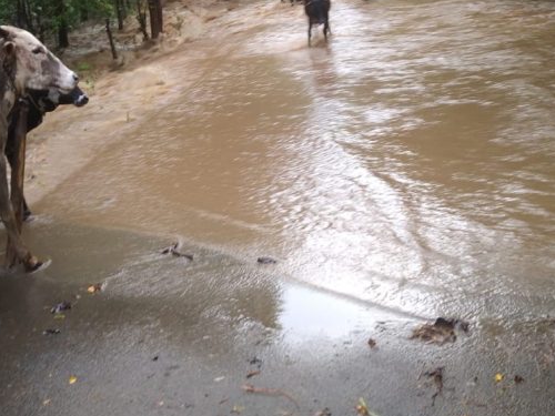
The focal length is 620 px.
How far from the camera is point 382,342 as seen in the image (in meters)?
3.43

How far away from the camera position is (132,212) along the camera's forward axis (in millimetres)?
5613

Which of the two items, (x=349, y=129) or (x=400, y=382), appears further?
(x=349, y=129)

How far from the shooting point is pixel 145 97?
9.72m

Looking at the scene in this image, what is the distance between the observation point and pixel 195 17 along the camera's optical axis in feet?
57.3

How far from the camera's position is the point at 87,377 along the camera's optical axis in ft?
11.3

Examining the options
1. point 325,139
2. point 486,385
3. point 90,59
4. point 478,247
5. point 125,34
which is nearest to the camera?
point 486,385

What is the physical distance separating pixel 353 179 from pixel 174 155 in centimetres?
223

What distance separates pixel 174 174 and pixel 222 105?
8.40 ft

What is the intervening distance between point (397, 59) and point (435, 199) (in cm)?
531

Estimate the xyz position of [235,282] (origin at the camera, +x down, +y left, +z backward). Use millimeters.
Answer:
(491, 276, -4237)

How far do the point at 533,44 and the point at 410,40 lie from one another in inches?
88.4

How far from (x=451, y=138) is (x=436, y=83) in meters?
2.15

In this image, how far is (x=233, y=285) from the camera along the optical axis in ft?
13.8

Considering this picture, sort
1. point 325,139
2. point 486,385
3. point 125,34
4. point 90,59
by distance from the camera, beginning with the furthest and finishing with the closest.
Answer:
1. point 125,34
2. point 90,59
3. point 325,139
4. point 486,385

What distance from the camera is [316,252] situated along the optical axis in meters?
4.56

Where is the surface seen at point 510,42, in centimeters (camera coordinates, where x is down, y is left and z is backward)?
(-270, -380, -985)

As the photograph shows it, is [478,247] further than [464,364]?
Yes

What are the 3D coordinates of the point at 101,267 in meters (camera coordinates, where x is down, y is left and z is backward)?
(0.43, 1.27, -4.61)

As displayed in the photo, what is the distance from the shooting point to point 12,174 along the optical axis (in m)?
5.13

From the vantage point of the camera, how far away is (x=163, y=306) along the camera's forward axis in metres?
4.03

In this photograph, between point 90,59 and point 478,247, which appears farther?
point 90,59

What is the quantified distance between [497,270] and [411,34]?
27.3 feet
